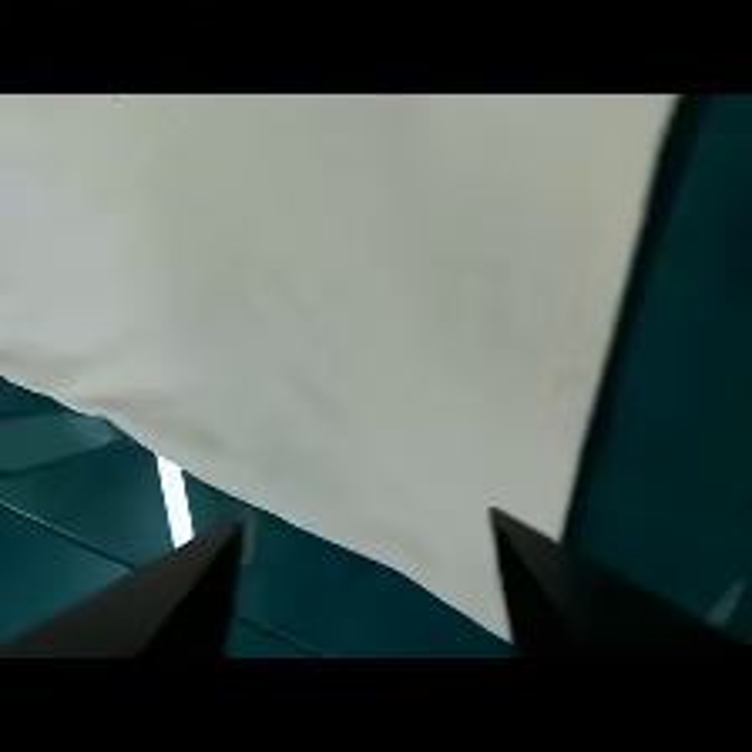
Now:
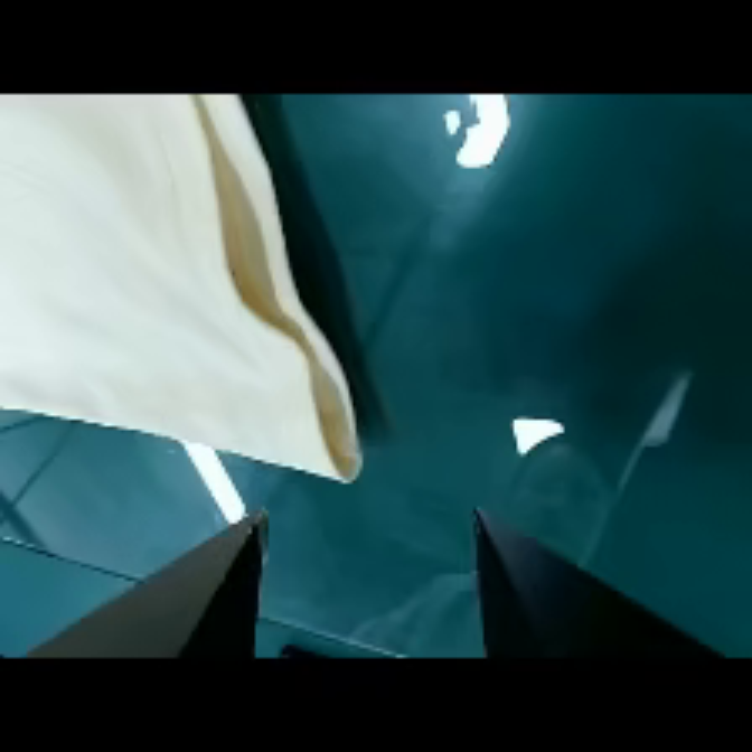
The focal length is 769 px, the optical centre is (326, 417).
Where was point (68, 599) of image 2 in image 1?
hidden
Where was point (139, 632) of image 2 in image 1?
on the gripper
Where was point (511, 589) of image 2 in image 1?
on the gripper
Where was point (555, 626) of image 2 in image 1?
on the gripper
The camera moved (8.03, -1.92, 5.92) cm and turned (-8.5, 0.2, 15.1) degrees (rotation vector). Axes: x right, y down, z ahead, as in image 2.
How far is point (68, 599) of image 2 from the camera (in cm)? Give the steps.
In image 1: hidden, so can't triangulate
Estimated depth ≈ 48.1 cm
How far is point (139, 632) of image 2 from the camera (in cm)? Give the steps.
In image 1: it moves with the camera, so can't triangulate
Estimated depth ≈ 10.8 cm
